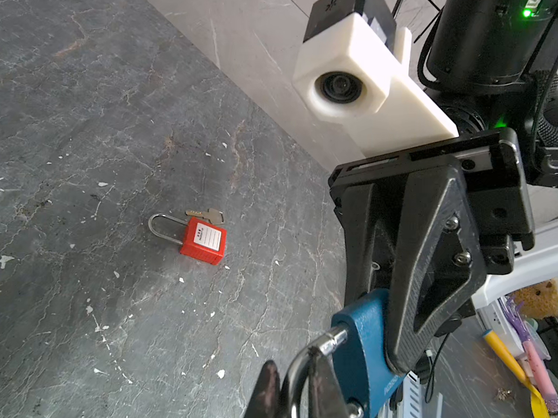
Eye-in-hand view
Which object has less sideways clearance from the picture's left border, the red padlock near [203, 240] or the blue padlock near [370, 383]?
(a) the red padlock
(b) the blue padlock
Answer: a
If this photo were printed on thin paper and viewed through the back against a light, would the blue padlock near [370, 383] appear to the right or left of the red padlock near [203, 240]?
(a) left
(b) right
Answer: a
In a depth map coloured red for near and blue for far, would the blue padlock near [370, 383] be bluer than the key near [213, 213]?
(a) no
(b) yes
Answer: a
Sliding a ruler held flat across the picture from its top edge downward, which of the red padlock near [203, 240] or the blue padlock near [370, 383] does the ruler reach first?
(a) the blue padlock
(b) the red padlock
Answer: b
